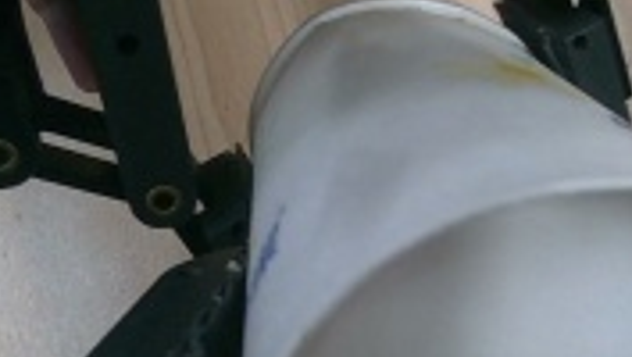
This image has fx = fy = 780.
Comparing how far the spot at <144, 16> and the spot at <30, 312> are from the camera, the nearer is the spot at <144, 16>.
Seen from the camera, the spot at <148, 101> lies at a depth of 10.9 centimetres.
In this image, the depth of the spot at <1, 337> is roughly 21.8 centimetres.
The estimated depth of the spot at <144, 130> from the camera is 11.0 centimetres.
